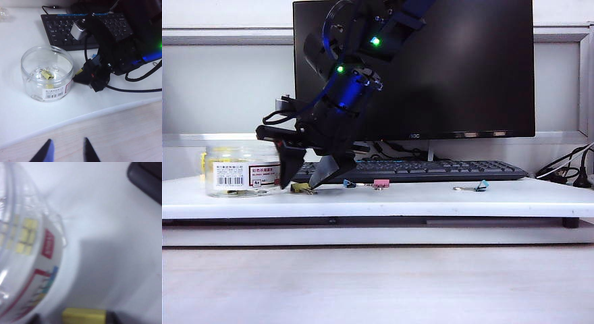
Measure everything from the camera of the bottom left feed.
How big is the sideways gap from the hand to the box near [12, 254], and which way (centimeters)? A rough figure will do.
2 centimetres left
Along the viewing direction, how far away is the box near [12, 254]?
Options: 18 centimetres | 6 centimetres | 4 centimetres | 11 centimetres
6 centimetres
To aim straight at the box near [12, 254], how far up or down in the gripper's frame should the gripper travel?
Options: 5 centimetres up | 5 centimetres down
5 centimetres up
